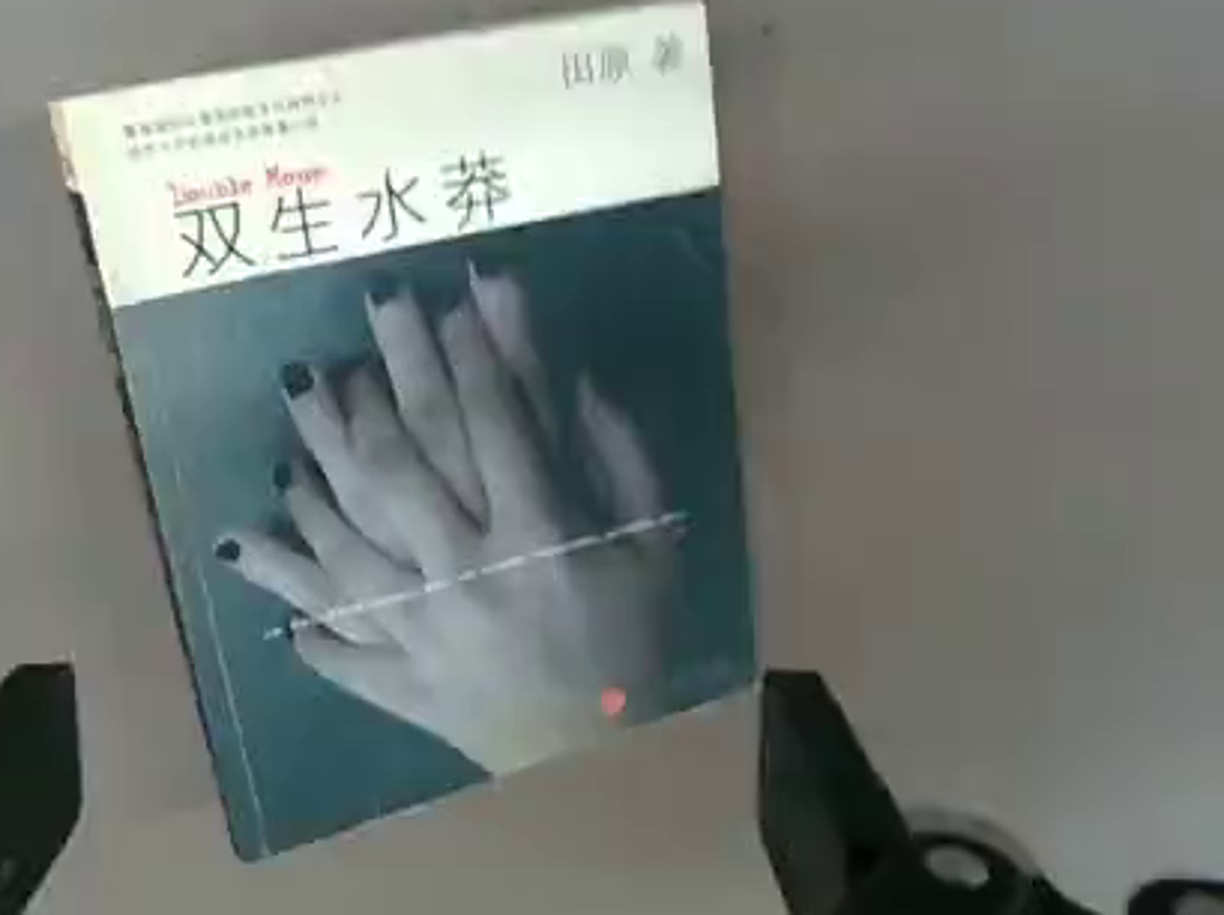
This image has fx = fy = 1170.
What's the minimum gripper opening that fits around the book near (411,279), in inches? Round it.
Just about 6 in.
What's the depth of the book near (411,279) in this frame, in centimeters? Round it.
30 cm, roughly.
